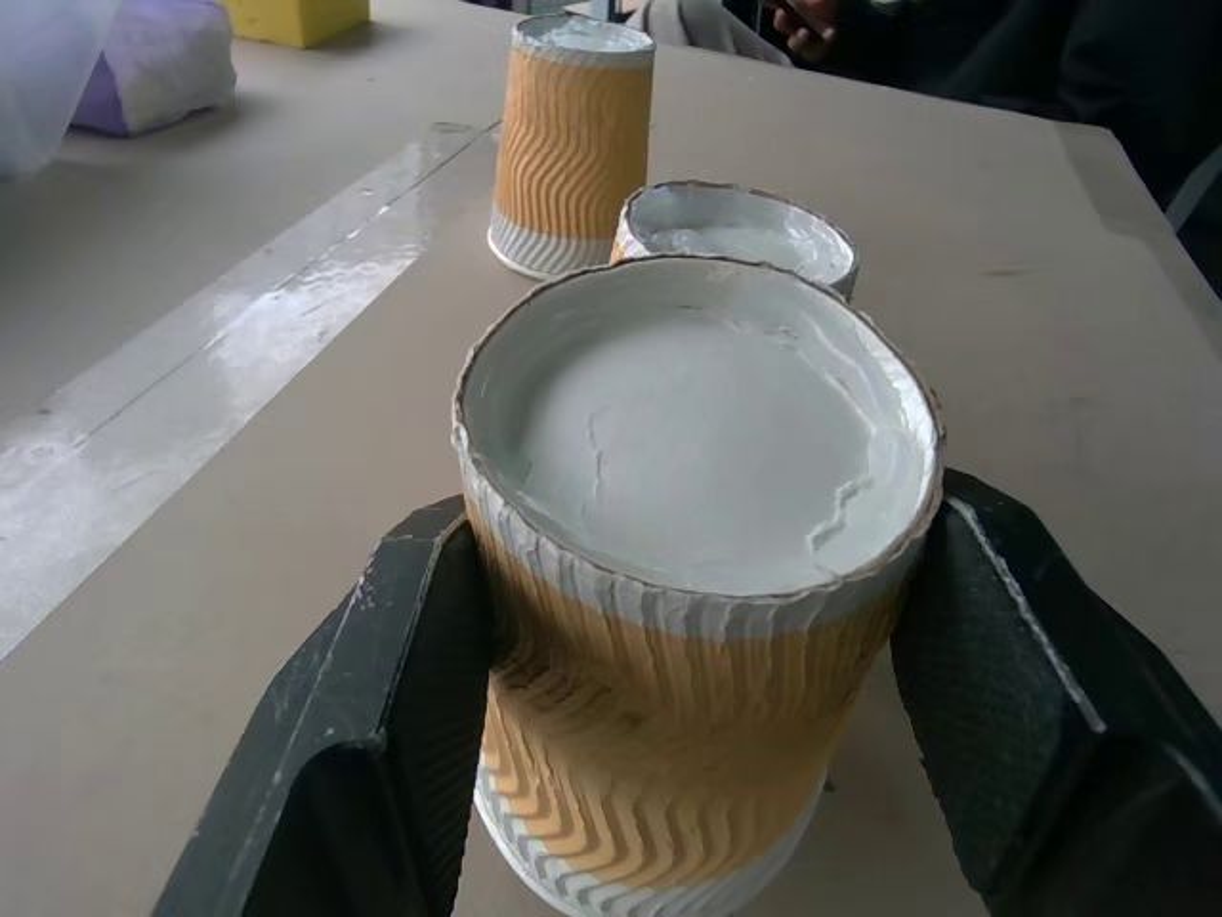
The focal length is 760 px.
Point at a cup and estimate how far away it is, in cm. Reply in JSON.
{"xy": [575, 132], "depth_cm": 26.6}
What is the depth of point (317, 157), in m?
0.36
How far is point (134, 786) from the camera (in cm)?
13.7
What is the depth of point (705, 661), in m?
0.07
